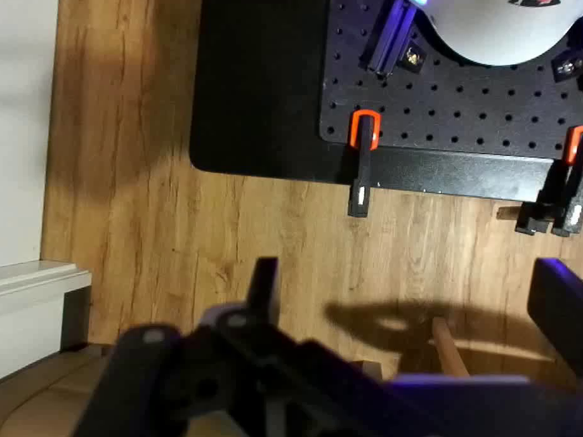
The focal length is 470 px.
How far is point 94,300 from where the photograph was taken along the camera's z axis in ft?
4.238

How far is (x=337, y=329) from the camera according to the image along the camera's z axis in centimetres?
121.5

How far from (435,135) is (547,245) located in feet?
2.804

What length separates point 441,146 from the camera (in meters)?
0.471

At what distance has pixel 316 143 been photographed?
0.498 metres

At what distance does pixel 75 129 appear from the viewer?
4.245ft

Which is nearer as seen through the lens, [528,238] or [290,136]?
[290,136]

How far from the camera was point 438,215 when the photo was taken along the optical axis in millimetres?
1172

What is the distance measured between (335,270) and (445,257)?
284 millimetres

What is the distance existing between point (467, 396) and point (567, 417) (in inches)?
0.75

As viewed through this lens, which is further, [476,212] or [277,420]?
[476,212]

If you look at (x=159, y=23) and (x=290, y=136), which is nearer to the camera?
(x=290, y=136)

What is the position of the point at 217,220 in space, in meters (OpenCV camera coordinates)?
(-0.194, 0.005, 1.249)

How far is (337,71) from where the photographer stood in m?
0.484

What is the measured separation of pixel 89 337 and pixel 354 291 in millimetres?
737

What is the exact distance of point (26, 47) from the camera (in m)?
1.160

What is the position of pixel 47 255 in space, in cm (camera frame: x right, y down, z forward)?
(-66.4, 10.3, 130.6)

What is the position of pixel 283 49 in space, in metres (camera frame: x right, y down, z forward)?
(-0.008, -0.181, 0.501)

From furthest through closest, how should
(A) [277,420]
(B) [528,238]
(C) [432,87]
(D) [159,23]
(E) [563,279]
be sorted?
(D) [159,23]
(B) [528,238]
(C) [432,87]
(E) [563,279]
(A) [277,420]

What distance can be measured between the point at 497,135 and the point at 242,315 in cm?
42.2

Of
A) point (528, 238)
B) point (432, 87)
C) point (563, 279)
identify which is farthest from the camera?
point (528, 238)

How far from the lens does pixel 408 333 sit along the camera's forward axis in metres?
1.190

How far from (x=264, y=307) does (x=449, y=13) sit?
391mm
